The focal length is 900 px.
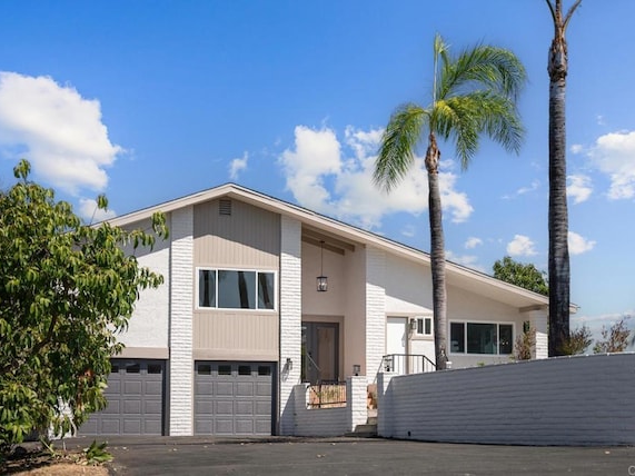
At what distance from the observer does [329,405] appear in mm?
24454

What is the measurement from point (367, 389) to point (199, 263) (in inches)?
231

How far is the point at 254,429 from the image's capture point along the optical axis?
84.5 feet

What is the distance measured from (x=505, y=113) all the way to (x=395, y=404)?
7589mm

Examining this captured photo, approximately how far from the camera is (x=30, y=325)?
1313 centimetres

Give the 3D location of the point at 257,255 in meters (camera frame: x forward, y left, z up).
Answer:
(25.97, 1.73, -0.50)

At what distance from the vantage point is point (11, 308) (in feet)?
43.0

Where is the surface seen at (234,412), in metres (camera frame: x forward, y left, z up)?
(25.75, 2.38, -4.97)

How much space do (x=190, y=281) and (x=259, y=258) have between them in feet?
6.92

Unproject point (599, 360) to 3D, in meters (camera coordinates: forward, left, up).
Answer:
(15.05, -4.71, -2.05)

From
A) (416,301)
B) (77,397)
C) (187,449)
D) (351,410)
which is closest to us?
(77,397)

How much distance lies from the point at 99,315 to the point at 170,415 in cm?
1216

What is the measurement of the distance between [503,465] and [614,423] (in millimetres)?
3507

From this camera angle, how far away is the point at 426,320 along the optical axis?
27.0 m

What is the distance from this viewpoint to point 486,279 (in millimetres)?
26400

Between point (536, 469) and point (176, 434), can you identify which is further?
point (176, 434)

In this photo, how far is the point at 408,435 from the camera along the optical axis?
20707 millimetres

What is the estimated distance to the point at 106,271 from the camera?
42.2 ft

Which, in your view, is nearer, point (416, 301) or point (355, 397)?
point (355, 397)

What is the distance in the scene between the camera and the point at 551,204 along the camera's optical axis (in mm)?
17352

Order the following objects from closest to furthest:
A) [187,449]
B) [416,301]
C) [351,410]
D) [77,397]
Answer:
[77,397], [187,449], [351,410], [416,301]

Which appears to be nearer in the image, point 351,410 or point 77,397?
point 77,397

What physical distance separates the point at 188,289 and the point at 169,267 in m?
0.82
